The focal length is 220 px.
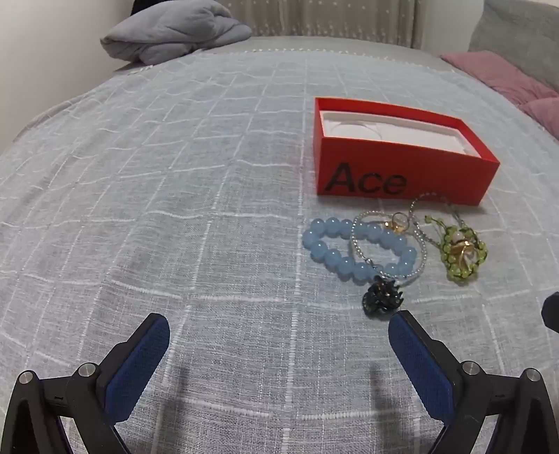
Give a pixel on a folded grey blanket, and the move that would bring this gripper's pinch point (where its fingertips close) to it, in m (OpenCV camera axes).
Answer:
[174,31], offset (-0.392, -0.787, 0.527)

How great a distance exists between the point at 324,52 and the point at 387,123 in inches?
28.67

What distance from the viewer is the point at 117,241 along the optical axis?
17.7 centimetres

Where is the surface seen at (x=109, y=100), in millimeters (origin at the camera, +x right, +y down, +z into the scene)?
(-418, -328, 455)

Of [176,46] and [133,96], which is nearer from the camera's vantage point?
[133,96]

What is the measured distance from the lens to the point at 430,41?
139.6 cm

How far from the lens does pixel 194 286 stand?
155 mm

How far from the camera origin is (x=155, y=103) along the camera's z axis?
38.7cm

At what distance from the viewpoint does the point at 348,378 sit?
0.118 m

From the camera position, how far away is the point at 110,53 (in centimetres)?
64.6

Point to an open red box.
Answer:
(401, 174)

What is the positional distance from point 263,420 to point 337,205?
165mm

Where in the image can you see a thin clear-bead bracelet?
[355, 244]

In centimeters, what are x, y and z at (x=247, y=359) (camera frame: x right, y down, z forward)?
(-1.8, 6.9, 12.6)

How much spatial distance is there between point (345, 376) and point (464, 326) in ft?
0.302

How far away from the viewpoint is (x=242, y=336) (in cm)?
13.5

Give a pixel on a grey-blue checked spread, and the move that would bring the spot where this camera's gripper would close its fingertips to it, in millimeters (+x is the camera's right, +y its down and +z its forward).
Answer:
[174,209], offset (-89, -56, 71)

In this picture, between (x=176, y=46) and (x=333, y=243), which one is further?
(x=176, y=46)

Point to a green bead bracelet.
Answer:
(461, 250)

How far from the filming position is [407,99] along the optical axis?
1.344ft

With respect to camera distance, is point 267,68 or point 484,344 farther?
point 267,68

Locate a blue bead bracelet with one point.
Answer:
[316, 242]

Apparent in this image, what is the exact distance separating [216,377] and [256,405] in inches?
1.06
